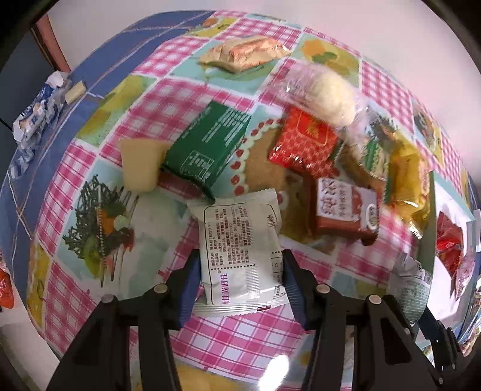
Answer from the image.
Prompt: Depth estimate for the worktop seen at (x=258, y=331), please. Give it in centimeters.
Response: Roughly 12.0 cm from the viewpoint.

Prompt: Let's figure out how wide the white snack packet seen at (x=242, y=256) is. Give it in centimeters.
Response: 4.9 cm

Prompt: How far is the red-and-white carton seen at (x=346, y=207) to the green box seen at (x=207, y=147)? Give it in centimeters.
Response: Estimated: 11.1 cm.

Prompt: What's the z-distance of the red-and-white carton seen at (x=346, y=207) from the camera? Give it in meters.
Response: It's about 0.122 m away.

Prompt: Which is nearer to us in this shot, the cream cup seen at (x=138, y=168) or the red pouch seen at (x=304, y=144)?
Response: The cream cup is nearer the lens.

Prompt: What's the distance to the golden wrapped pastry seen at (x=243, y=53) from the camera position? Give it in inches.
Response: 5.8 in from the camera.

